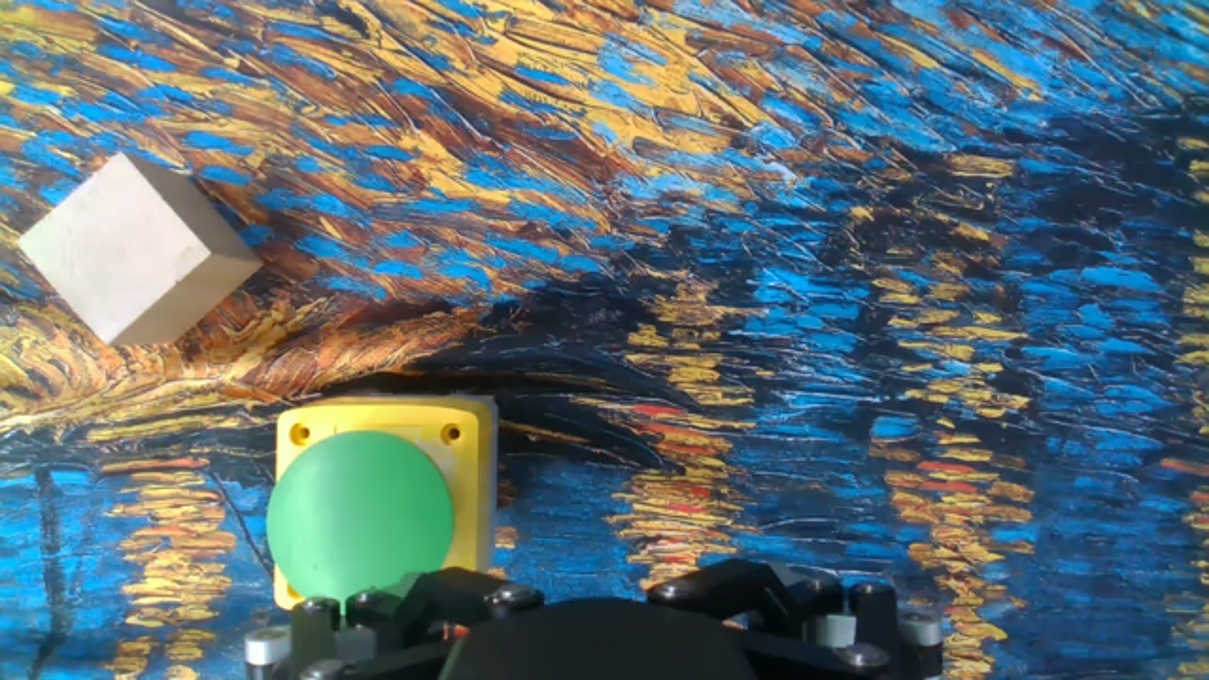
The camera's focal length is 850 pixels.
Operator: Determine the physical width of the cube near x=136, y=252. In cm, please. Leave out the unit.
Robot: 7.6
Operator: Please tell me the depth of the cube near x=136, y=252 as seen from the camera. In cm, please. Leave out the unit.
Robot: 36.1
